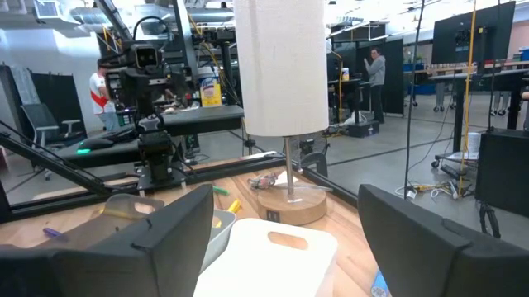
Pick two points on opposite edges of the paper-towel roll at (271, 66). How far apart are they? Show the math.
True size ≈ 14.0 cm
Opposite edges: (239, 68), (326, 65)
Size in the image = √((326 - 239)² + (68 - 65)²) = 87 px
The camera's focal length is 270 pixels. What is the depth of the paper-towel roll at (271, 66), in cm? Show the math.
Depth = focal length · true size / size in the image = 270 · 14.0 / 87 = 43.4 cm
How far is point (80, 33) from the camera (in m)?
5.016
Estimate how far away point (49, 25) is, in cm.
480.0
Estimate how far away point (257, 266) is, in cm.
32.1
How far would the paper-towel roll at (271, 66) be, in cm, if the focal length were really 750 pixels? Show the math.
Depth = focal length · true size / size in the image = 750 · 14.0 / 87 = 120.7 cm
